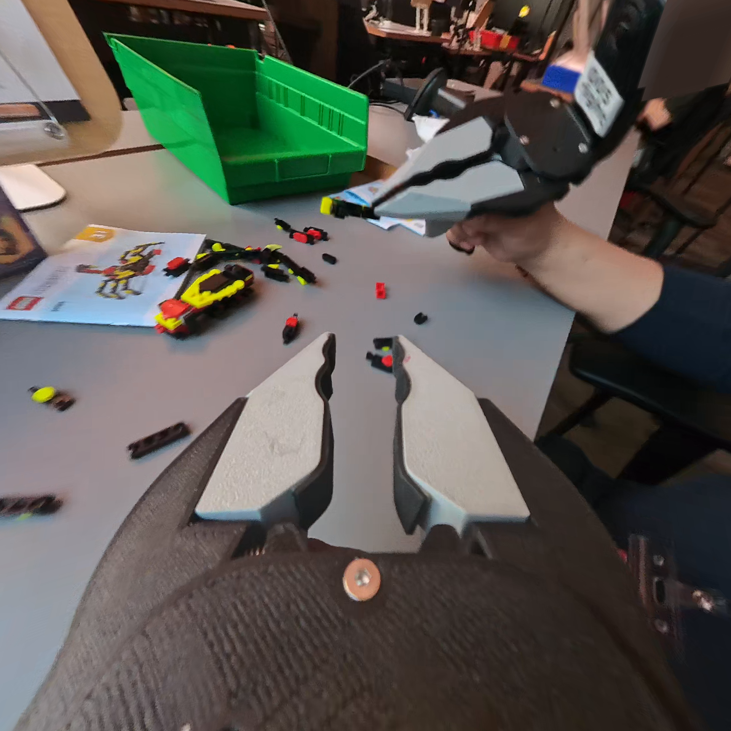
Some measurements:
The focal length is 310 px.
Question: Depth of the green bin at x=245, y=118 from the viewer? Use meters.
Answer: 0.540 meters

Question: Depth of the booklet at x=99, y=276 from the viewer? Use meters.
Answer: 0.246 meters

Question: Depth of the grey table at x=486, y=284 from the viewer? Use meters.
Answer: 0.338 meters

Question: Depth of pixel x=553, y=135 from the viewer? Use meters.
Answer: 0.213 meters

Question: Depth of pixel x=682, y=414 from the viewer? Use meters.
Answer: 0.312 meters

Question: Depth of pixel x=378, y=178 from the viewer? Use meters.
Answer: 0.492 meters

